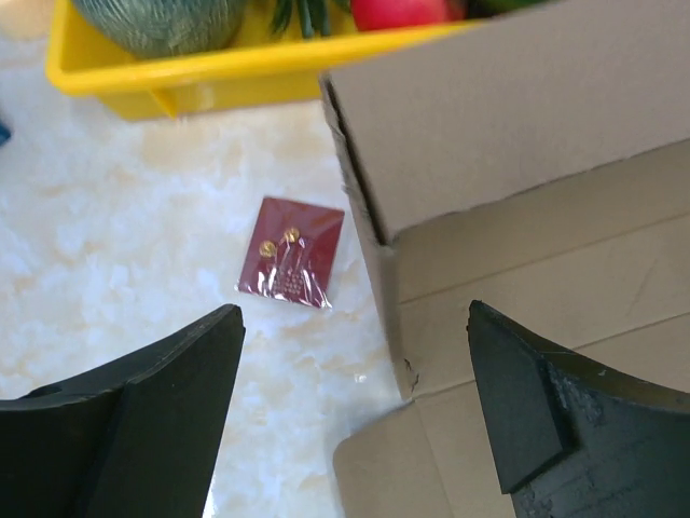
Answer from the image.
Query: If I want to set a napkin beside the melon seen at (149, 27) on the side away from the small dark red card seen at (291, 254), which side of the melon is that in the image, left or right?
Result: left
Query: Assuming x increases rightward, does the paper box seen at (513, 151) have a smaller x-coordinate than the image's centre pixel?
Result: no
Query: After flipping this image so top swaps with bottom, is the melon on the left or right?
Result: left
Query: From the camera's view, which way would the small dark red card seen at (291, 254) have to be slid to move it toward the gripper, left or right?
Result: right
